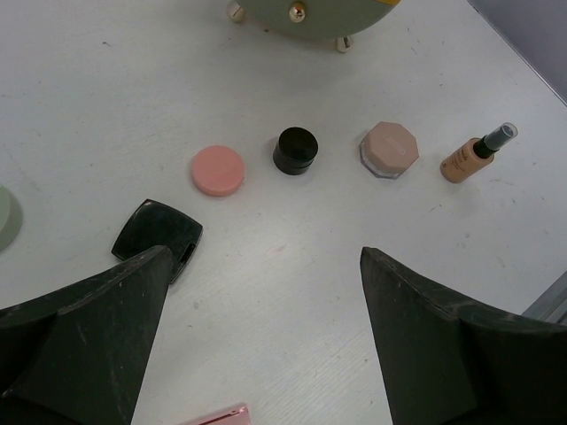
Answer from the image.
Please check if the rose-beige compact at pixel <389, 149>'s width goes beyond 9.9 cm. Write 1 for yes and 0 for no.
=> 0
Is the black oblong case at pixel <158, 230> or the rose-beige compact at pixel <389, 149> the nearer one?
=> The black oblong case is in front.
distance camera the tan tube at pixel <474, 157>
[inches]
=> Estimated at 15.9 in.
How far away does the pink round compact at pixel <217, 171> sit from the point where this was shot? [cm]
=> Approximately 36.7 cm.
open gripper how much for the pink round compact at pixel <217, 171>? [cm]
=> 5.5 cm
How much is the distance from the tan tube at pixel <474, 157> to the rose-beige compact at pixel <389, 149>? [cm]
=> Close to 9.9 cm.
